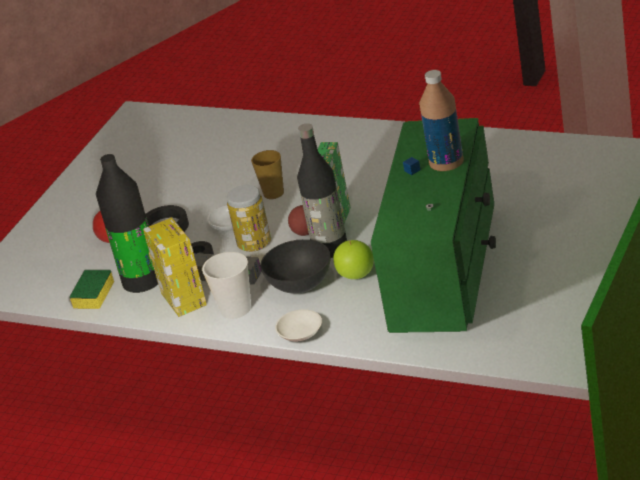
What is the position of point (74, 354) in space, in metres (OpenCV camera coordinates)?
(-0.717, 0.335, 5.201)

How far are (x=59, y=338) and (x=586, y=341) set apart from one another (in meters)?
2.454

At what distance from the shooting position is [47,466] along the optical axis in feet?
15.773

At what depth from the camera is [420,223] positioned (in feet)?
11.104

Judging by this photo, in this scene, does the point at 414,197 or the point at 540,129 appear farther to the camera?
the point at 540,129

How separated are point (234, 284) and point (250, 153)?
2.105ft

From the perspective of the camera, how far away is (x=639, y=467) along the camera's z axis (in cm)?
356.7

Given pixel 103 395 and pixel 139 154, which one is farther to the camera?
pixel 103 395

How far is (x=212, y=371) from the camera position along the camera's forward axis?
5023mm

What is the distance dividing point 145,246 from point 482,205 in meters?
0.701

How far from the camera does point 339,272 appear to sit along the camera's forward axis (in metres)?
3.626

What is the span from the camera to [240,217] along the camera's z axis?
373.6cm

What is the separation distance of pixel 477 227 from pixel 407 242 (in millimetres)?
251

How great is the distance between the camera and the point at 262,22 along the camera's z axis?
6710mm

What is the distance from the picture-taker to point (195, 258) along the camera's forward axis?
3.739 metres

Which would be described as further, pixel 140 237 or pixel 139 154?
pixel 139 154

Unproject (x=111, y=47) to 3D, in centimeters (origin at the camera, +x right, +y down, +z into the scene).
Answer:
(-77.2, -71.2, 658.8)
